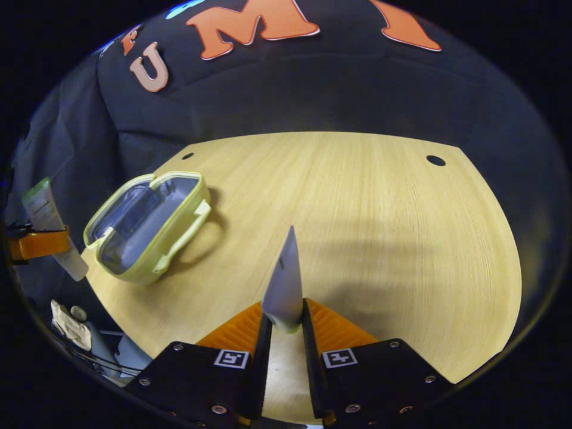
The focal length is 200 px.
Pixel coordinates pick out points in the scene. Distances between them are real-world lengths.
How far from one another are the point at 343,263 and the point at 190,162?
65.7 cm

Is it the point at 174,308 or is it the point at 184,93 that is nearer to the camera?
the point at 174,308

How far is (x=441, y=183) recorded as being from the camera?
31.0cm

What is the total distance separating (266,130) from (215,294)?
60.7 centimetres

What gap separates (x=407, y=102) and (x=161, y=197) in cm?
74.4

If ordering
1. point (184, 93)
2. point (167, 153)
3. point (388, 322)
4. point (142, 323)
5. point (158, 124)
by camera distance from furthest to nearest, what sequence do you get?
point (167, 153) > point (158, 124) > point (184, 93) > point (142, 323) > point (388, 322)

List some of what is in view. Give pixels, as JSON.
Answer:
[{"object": "grey tube", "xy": [284, 286]}]

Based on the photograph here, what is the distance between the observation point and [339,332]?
8.8cm

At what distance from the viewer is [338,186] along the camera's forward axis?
0.362 meters

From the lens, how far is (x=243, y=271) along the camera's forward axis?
0.876 ft

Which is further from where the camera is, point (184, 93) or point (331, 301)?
point (184, 93)

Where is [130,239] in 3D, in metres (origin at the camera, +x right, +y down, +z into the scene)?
(-0.376, 0.066, 0.348)

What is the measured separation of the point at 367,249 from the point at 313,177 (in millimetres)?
215

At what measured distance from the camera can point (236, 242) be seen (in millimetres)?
312

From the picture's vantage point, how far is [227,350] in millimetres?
66

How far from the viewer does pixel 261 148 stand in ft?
1.867

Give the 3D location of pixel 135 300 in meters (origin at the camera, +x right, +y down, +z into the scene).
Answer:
(-0.291, 0.186, 0.247)

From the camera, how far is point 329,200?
34.0 centimetres
